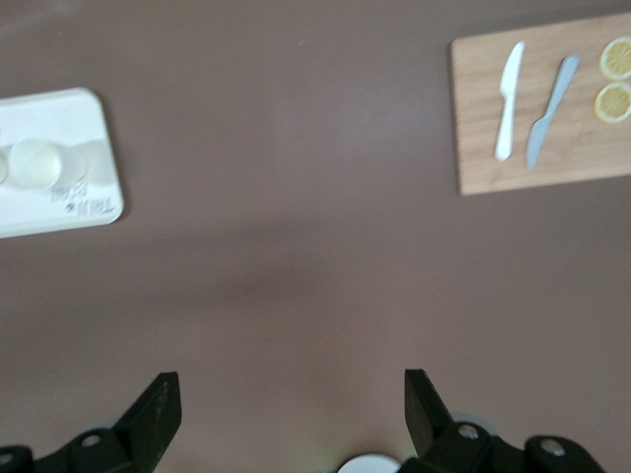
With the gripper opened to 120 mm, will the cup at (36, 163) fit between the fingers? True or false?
true
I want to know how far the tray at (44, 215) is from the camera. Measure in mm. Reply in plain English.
The tray at (44, 215) has a depth from the camera of 656 mm.
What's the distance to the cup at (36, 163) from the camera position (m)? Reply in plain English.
In this image, the depth of the cup at (36, 163) is roughly 0.580 m.
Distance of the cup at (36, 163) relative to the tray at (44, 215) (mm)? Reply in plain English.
Straight-line distance, the tray at (44, 215) to the cup at (36, 163): 116 mm.
